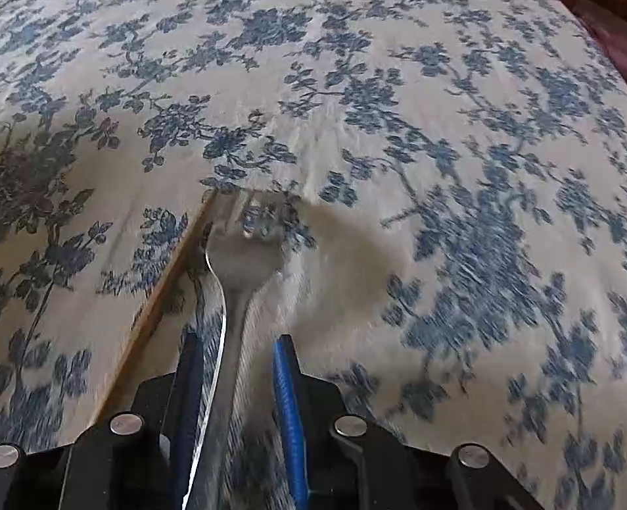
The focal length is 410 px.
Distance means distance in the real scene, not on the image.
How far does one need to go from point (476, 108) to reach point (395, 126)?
0.065 metres

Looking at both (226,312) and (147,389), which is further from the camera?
(226,312)

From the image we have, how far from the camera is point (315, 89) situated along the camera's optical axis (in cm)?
21.9

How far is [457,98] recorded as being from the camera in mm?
230

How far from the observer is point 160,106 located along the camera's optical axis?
202 millimetres

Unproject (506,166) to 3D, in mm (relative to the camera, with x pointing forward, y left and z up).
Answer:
(202, -108, 47)

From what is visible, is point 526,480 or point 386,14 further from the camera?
point 386,14

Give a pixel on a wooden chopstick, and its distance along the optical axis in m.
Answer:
(168, 279), 0.149 m

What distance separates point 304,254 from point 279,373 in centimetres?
6.6

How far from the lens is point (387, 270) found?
0.532ft

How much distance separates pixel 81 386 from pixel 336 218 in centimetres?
12.3

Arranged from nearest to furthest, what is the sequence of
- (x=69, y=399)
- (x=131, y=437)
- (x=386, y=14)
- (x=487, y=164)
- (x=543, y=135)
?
1. (x=131, y=437)
2. (x=69, y=399)
3. (x=487, y=164)
4. (x=543, y=135)
5. (x=386, y=14)

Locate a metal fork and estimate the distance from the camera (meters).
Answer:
(234, 305), 0.148 meters

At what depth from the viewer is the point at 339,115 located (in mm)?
208

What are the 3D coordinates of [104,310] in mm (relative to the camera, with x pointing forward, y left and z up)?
(141, 80, -22)

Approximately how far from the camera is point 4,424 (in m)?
0.111

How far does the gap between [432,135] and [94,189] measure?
0.176 metres

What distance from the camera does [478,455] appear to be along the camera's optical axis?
75mm

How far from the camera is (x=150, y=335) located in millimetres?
139
